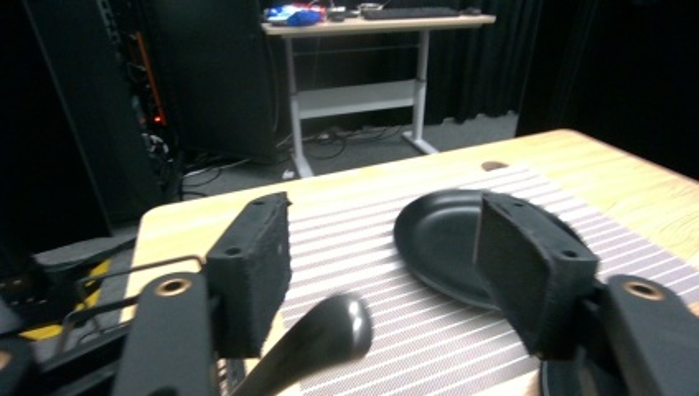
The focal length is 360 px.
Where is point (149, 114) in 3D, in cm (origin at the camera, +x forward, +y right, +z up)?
(169.9, -96.1, 40.4)

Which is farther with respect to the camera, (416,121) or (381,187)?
(416,121)

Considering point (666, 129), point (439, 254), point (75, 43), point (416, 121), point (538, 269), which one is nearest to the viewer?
point (538, 269)

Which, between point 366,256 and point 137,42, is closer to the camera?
point 366,256

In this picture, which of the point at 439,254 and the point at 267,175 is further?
the point at 267,175

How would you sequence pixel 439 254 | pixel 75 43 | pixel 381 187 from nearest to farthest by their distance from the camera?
pixel 439 254
pixel 381 187
pixel 75 43

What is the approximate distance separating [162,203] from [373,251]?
1.280 metres

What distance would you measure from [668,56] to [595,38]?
0.776 ft

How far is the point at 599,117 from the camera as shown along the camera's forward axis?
1433 mm

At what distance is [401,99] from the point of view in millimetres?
2033

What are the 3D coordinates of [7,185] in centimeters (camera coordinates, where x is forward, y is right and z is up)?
(105.4, -101.7, 4.0)

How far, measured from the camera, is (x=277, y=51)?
71.76 inches

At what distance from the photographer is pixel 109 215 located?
1350mm

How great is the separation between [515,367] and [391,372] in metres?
0.106

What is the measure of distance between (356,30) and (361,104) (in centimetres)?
58.3

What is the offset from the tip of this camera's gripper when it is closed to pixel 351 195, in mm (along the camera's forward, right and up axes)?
(420, -7, 13)

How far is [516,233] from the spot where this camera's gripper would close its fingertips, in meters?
0.043

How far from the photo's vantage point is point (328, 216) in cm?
48.9

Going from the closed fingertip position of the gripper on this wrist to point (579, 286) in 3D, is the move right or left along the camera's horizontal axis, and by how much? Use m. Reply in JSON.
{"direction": "right", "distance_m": 0.035}

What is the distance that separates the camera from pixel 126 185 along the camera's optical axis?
4.385 feet

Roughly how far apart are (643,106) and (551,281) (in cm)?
160.1

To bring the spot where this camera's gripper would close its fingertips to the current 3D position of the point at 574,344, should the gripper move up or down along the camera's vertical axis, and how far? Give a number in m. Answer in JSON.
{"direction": "down", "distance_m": 0.022}

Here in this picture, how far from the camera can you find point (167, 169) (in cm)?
162.1

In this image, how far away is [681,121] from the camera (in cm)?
116.2

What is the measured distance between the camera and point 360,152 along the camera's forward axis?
6.894 feet

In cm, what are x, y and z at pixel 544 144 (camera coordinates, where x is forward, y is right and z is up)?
(67.7, 36.9, 10.4)

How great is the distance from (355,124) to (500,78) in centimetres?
105.5
